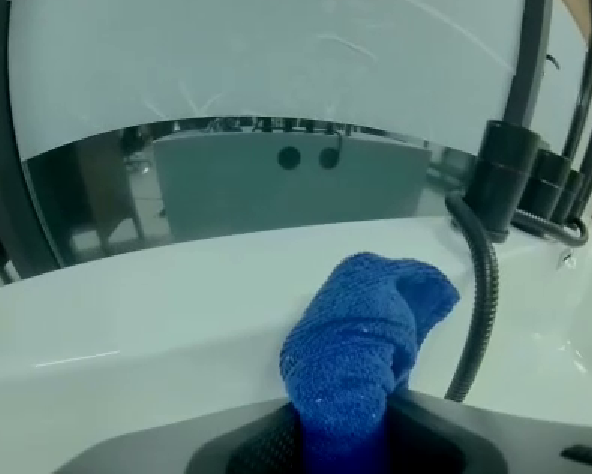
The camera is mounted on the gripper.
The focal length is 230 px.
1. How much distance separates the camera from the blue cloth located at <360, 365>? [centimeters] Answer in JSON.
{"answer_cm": 7.8}
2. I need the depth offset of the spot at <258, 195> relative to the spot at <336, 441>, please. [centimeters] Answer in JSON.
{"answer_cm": 57.7}
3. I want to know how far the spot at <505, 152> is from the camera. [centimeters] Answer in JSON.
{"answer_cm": 11.2}
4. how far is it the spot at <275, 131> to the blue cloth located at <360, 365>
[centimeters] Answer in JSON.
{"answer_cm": 58.6}
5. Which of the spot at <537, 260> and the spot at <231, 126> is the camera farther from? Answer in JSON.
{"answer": "spot at <231, 126>"}
